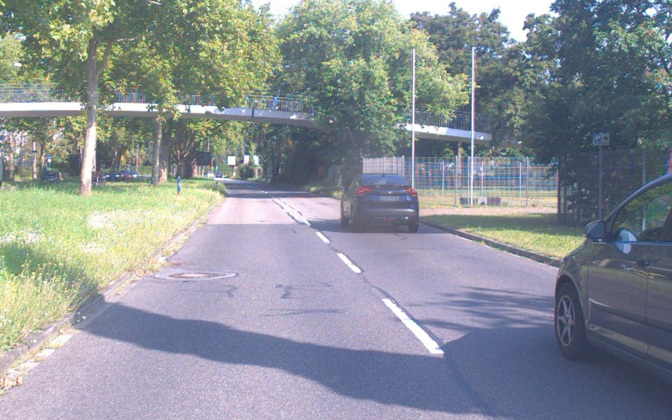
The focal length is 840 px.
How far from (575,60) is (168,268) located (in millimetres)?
12782

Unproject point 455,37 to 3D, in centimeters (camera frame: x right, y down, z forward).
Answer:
(981, -1355, 6942)

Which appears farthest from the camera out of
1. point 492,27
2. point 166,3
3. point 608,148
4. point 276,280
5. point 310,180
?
point 310,180

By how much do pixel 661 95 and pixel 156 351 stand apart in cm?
1871

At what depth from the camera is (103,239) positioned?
542 inches

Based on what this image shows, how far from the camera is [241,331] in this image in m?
8.07

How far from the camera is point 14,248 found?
9.92 m

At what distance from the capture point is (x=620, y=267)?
6.35 meters

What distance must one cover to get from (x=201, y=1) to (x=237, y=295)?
71.4ft

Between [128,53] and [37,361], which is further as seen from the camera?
[128,53]

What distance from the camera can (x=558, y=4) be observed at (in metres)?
20.7

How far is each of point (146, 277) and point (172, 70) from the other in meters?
32.0

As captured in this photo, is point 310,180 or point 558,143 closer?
point 558,143

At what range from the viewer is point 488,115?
2783 inches

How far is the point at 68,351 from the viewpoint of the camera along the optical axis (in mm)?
7069

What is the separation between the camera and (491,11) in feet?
216

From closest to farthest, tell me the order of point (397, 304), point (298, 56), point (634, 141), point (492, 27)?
point (397, 304), point (634, 141), point (298, 56), point (492, 27)

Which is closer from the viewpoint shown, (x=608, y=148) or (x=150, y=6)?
(x=608, y=148)

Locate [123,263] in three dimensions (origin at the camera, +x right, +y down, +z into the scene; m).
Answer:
(-3.09, 0.74, 12.12)

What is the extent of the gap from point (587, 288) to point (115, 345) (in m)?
3.99

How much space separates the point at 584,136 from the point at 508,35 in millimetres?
42466

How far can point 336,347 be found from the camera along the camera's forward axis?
741 cm

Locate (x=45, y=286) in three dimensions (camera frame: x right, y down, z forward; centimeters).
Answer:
(-296, 74, 847)
